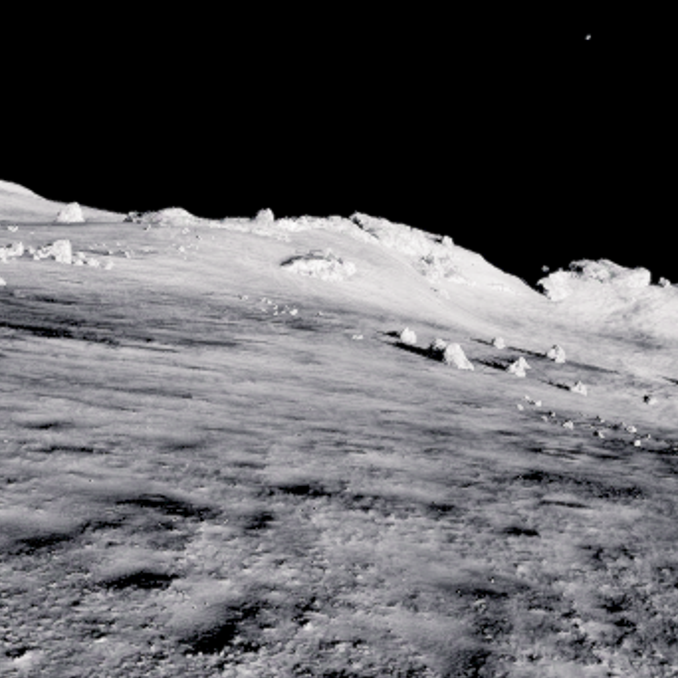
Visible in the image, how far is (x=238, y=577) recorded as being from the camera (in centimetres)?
600

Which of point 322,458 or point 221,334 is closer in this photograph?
point 322,458

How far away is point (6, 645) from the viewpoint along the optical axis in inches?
166

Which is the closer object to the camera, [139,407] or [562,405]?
[139,407]

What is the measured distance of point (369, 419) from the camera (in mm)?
15251

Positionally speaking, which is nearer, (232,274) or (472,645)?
(472,645)

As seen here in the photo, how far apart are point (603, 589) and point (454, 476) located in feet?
12.9

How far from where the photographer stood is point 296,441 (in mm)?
11693

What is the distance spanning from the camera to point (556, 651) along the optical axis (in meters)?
5.98

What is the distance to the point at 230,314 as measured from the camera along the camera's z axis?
3635 centimetres

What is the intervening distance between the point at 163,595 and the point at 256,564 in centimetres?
124

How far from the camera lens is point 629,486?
536 inches

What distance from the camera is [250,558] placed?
255 inches

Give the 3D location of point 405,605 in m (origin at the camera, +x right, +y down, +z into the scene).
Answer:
(0.64, 2.66, 6.21)

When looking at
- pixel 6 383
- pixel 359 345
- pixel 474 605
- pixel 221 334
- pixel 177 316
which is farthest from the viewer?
pixel 359 345

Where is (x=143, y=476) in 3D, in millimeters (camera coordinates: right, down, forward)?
(-2622, 1863, 8164)

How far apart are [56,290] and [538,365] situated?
1207 inches

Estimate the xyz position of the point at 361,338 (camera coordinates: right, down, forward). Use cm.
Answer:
(120, 9, 3746)

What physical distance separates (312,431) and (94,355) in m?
7.11

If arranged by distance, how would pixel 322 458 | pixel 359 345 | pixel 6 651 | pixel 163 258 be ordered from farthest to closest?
pixel 163 258
pixel 359 345
pixel 322 458
pixel 6 651

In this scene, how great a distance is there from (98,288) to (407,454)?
28.3 meters

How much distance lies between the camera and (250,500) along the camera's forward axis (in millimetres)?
8160

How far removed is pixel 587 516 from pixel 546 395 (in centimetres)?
2049
